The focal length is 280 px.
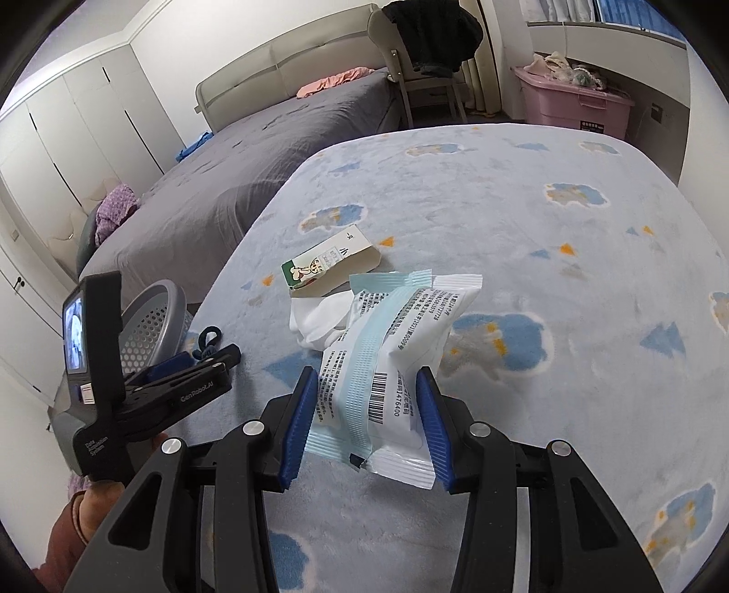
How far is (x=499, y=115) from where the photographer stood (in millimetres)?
1449

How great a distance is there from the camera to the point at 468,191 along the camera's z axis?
0.285 metres

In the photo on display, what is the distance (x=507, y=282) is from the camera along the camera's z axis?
19.9 centimetres

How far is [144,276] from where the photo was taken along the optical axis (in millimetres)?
705

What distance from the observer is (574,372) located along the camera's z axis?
5.57 inches

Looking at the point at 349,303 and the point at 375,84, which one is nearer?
the point at 349,303

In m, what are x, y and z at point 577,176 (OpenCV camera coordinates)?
(0.273, -0.174, 0.253)

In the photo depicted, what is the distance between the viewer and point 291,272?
23.6 cm

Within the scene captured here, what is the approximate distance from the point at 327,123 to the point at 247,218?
0.427m

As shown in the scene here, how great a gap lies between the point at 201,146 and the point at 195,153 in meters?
0.375

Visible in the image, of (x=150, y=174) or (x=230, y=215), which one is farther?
(x=150, y=174)

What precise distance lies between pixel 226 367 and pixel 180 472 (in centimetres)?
16.7

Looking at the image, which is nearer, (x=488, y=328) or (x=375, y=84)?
(x=488, y=328)

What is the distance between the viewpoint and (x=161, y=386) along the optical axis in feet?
0.456

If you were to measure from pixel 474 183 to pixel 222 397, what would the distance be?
1.149 feet

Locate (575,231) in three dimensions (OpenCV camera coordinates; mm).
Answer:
(201, -76, 206)

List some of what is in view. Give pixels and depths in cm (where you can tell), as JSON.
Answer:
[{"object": "crumpled white cloth", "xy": [319, 319], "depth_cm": 20.4}, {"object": "pink storage bin", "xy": [574, 101]}]

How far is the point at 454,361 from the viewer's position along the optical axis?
0.176m
